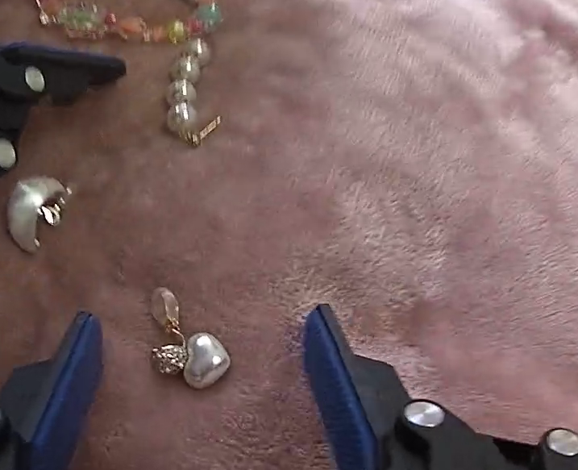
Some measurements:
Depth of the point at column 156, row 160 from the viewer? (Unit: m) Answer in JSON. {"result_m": 0.161}
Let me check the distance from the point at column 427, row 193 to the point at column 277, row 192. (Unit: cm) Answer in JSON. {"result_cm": 5.3}
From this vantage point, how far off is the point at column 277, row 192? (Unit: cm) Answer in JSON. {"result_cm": 15.8}
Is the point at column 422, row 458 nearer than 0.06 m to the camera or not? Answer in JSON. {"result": false}
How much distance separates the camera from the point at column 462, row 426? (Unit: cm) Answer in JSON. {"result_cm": 8.0}
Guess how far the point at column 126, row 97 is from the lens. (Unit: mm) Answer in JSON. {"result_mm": 176}
